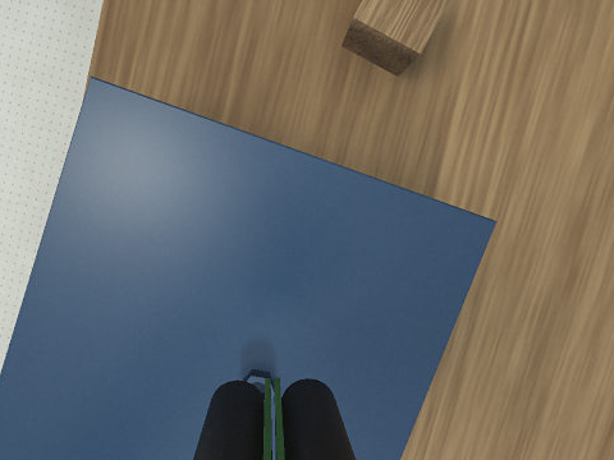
What is the depth value of the block at pixel (393, 31)?
[a] 282 mm
[b] 191 mm
[c] 130 mm
[b] 191 mm

Camera distance of the box at pixel (221, 289)?
[a] 165 mm
[b] 110 mm
[a] 165 mm

How far into the scene is pixel (340, 293), counting from the camera?
[a] 48 mm
[b] 111 mm
[c] 169 mm
[d] 73 mm
[c] 169 mm

Is the gap between the camera and pixel (375, 413) smaller than 70 mm?
[a] No
[b] Yes
[a] No

How far into the scene is pixel (353, 413), counting from the camera?
[a] 21 mm
[b] 43 mm
[c] 174 mm
[d] 86 mm
[c] 174 mm

Find the depth of pixel (42, 152).
[a] 1107 mm
[b] 2424 mm
[a] 1107 mm

So how far away from us is pixel (188, 288) in this picture?
[a] 164 mm
[b] 589 mm
[c] 311 mm
[d] 1117 mm
[a] 164 mm

